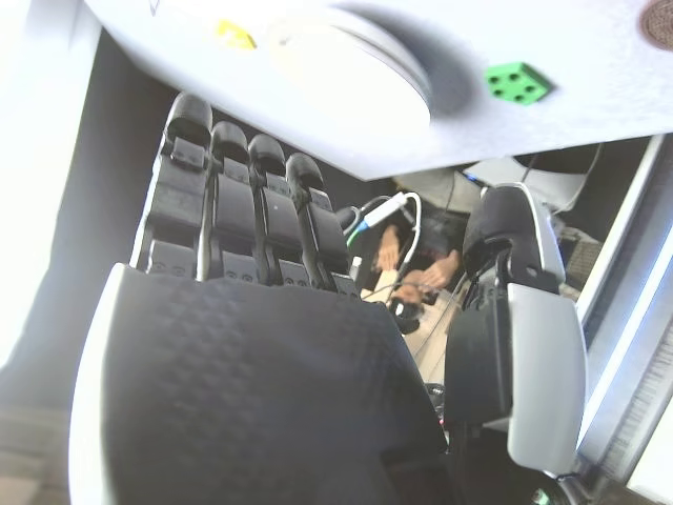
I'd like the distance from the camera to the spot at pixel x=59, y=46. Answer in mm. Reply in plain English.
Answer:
I'd estimate 542mm.
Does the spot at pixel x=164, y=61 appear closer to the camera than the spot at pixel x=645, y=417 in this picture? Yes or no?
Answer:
No
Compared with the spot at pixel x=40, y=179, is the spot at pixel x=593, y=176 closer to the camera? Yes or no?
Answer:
No
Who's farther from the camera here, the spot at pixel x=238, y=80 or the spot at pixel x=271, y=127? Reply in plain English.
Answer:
The spot at pixel x=271, y=127, I'd say.
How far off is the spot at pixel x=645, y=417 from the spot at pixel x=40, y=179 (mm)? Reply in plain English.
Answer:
~950mm
